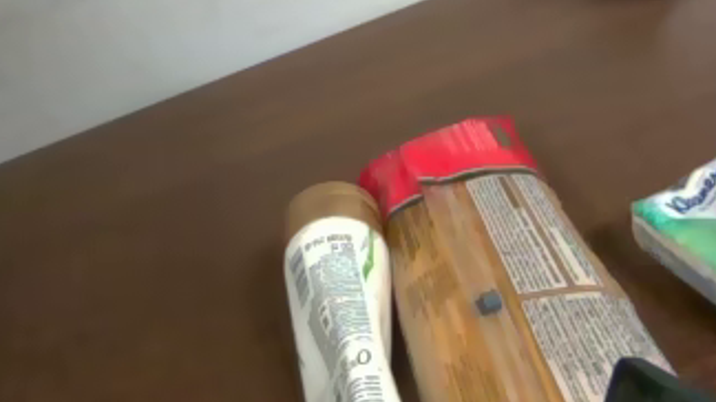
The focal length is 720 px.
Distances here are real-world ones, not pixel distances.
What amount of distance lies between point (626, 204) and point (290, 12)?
1.155 feet

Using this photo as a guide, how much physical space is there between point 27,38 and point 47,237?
0.199 m

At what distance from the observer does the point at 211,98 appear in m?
0.601

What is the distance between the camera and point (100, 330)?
40.1cm

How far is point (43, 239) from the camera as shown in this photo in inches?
19.86

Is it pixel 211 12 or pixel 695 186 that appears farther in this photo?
pixel 211 12

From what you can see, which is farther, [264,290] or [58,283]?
[58,283]

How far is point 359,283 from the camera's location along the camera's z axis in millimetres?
288

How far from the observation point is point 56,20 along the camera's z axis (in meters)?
0.583

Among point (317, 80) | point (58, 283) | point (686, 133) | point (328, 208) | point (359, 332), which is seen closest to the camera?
point (359, 332)

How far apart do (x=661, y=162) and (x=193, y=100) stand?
1.255ft

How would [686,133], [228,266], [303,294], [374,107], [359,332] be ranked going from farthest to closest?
[374,107], [228,266], [686,133], [303,294], [359,332]

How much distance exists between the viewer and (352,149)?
467 mm

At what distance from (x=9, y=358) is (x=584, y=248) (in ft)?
1.046

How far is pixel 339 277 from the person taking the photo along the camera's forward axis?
29.1 centimetres

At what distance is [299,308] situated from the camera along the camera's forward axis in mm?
308

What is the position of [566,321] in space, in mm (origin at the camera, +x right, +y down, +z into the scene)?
(72, 42, 267)

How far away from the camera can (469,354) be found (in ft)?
0.882

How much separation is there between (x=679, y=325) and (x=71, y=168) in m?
0.473

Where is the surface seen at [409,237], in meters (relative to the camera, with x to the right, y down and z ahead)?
(0.022, 0.016, 0.329)

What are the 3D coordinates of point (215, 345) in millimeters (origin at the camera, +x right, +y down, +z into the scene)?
(-73, 73, 362)

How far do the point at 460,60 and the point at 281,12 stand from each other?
0.582ft
